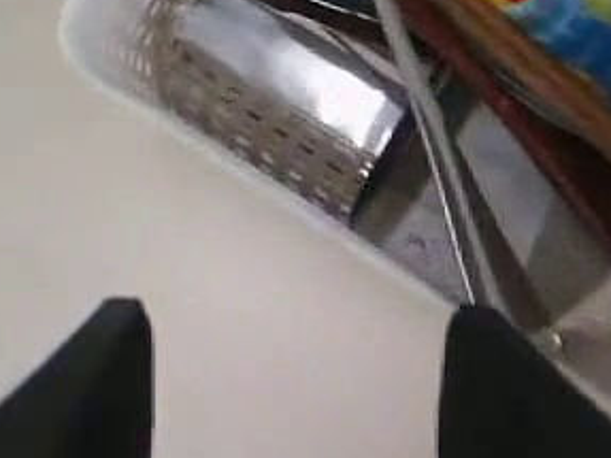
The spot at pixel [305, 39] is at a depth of 30 cm.
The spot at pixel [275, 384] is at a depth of 36 cm.
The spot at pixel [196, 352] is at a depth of 36 cm.
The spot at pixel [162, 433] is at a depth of 36 cm.
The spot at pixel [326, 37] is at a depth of 30 cm.
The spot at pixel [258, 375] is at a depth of 36 cm.
